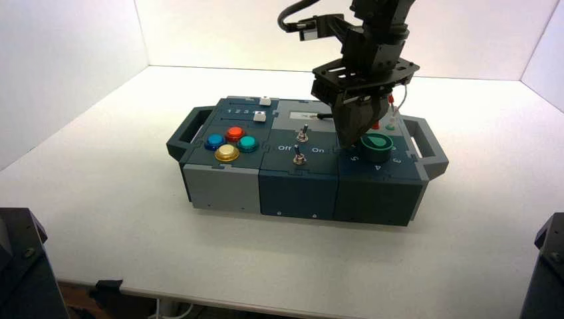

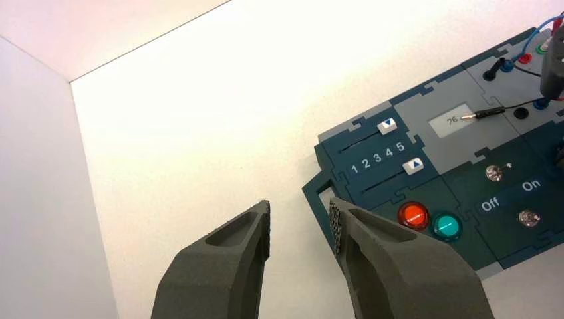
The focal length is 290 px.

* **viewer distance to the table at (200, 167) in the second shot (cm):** 48
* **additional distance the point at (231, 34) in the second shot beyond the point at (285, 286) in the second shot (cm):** 15
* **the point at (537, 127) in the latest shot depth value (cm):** 32
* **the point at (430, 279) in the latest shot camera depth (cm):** 7
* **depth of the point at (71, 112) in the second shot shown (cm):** 55
